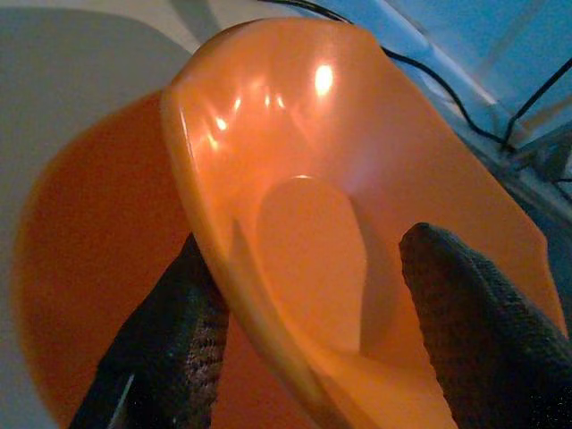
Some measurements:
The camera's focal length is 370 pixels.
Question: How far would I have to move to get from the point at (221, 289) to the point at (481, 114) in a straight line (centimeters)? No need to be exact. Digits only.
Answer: 46

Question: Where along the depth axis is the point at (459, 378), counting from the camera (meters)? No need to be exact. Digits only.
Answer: 0.07

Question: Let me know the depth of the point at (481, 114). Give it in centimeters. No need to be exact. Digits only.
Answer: 44

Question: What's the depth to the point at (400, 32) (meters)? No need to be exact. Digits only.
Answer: 0.37

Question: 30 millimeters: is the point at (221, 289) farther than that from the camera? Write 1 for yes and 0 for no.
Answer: 1

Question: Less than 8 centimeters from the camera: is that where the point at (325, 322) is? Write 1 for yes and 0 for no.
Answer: 0

